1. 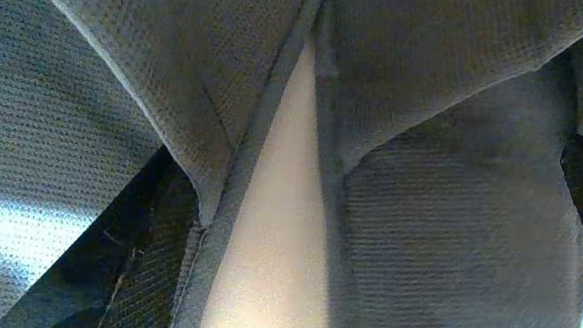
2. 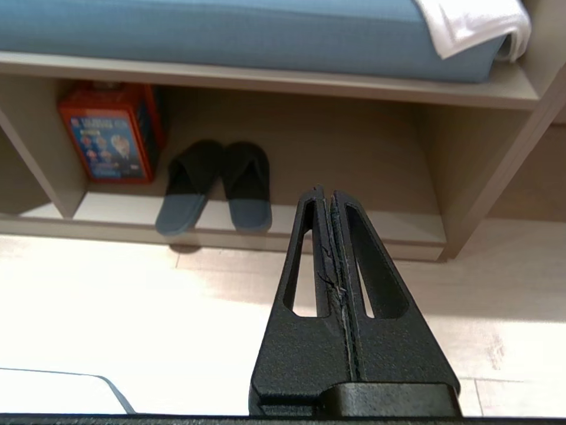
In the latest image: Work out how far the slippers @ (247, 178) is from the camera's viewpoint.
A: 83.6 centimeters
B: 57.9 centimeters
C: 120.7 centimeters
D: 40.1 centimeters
A
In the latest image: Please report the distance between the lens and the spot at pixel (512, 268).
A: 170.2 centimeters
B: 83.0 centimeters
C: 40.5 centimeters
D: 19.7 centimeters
B
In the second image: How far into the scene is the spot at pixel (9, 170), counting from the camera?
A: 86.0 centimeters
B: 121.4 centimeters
A
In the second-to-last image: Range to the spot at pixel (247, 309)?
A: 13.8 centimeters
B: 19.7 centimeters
A
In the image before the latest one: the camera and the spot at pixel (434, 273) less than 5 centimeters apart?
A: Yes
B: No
B
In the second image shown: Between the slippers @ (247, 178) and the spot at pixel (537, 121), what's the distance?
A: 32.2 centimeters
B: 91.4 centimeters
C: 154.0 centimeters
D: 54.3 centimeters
D
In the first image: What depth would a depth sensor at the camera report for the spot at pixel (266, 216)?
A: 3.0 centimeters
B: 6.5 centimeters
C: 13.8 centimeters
C
